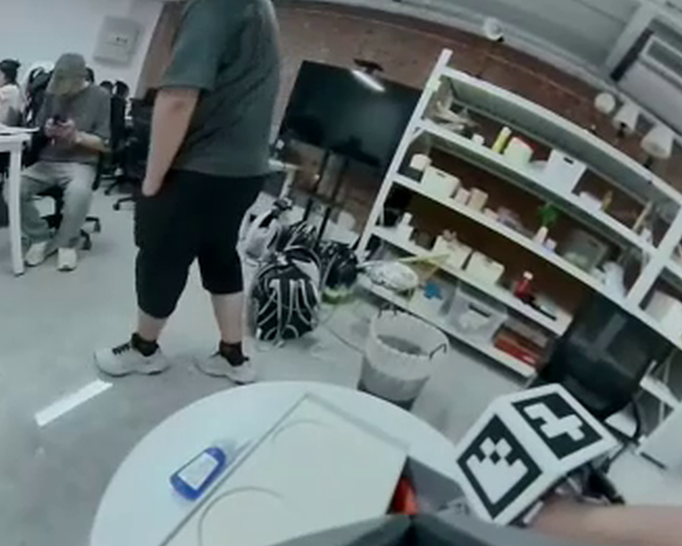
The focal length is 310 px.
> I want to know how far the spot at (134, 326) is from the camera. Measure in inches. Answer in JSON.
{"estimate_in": 54.9}
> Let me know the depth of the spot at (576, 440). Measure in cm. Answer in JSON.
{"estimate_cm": 12.8}
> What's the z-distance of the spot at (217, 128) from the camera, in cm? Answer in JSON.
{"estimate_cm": 81.3}
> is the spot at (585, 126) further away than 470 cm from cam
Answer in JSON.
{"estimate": false}
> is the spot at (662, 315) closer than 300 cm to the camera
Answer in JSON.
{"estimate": true}
